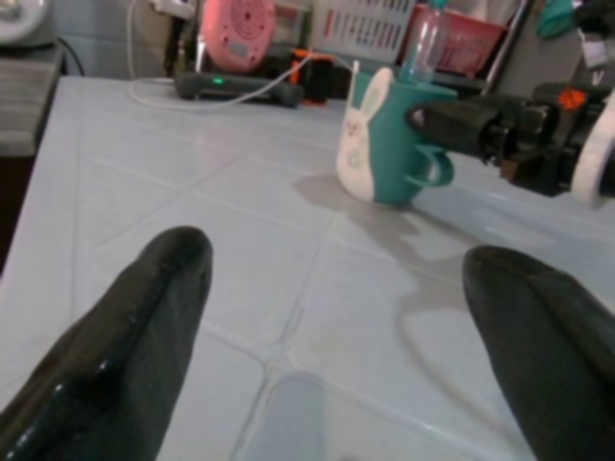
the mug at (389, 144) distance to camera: 0.288m
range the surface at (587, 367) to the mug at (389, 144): 0.244m
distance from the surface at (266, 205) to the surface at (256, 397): 0.170m
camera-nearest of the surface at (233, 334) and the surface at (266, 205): the surface at (233, 334)
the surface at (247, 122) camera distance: 0.514m
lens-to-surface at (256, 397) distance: 0.144m
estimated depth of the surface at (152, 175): 0.309m
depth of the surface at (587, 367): 0.060m
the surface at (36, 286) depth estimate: 0.177m
